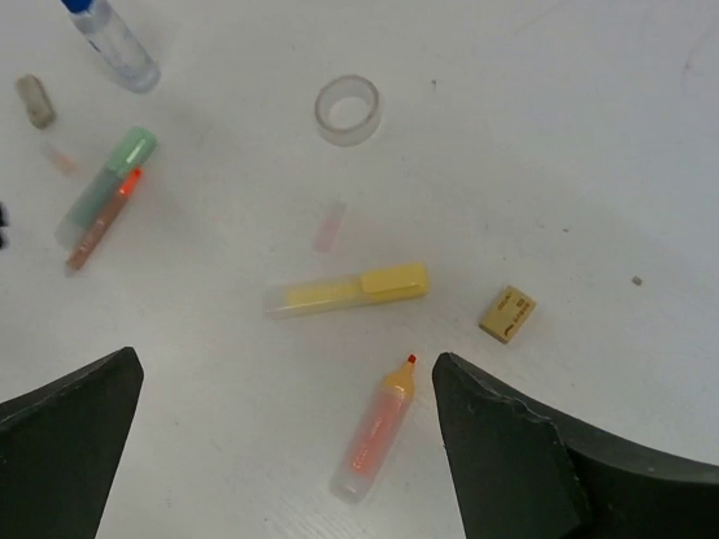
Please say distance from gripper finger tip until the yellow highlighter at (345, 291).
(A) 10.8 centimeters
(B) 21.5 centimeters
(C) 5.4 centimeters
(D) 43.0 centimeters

B

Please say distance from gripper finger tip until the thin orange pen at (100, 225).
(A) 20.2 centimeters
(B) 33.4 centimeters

B

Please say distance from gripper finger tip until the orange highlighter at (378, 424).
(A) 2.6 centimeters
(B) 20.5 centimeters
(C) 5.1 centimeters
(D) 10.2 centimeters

B

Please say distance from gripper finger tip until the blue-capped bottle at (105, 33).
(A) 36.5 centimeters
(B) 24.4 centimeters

A

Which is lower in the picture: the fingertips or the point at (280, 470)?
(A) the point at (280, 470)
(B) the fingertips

A

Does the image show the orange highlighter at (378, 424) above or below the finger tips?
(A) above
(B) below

B

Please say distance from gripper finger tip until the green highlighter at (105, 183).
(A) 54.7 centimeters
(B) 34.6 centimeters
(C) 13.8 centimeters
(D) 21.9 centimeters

B

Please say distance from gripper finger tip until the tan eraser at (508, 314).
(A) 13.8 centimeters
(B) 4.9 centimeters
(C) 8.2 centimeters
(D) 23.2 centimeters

D

